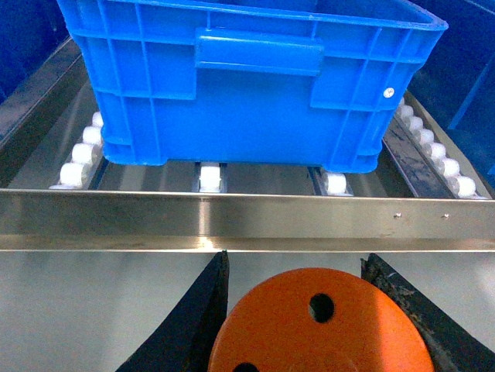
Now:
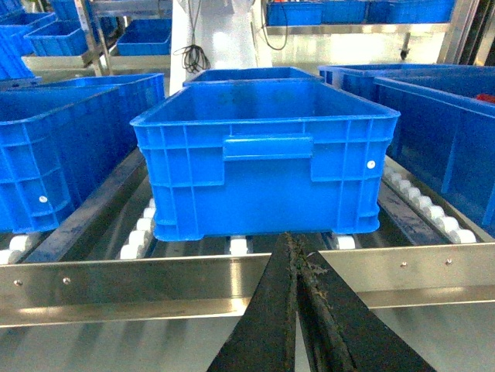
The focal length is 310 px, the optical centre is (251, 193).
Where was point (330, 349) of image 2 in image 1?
on the gripper
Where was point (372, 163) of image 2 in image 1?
[390, 91]
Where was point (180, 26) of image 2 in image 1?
out of view
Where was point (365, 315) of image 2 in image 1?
on the gripper
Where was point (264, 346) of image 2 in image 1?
on the gripper
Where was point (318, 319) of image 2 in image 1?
on the gripper
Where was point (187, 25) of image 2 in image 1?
out of view
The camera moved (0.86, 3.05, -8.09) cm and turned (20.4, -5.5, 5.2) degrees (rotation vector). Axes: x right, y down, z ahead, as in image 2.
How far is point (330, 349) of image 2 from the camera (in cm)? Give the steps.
Same point in image 1: it moves with the camera, so can't triangulate
Depth by eye ≈ 6.2 cm
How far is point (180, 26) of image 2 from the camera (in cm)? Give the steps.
Same point in image 1: out of view, so can't triangulate
Depth by eye ≈ 155.4 cm
